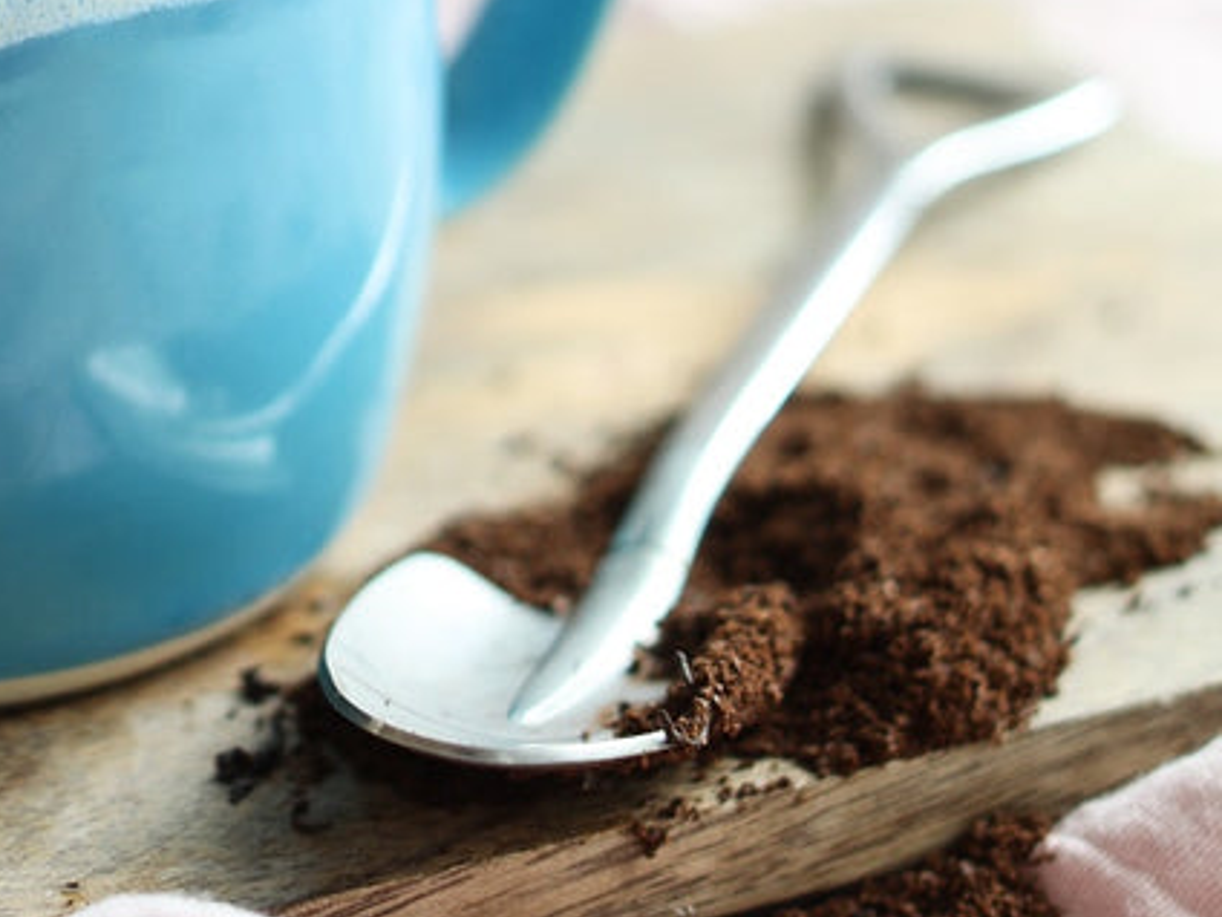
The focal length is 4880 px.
Is the camera more than 9 inches away from the metal spoon seen at 589,656? Yes or no? yes
What's the straight distance from the metal spoon seen at 589,656 over to the spot at 569,756? Use a full sentence. Going straight from the metal spoon seen at 589,656 to the spot at 569,756 covers 0.5 inches.
From where this photo was taken, how far away is the spot at 569,756? Use a full sentence. The distance between the camera and the spot at 569,756 comes out to 13.7 inches.
How far does the camera sit from the spot at 309,840? Use a full sentence. The image puts the spot at 309,840 at a depth of 13.8 inches.
how far is it the spot at 474,485 to the spot at 309,840
Use a full sentence. The actual distance between the spot at 474,485 and the spot at 309,840 is close to 2.1 inches.
Less than 8 inches from the camera: is that where the spot at 474,485 is? Yes or no? no
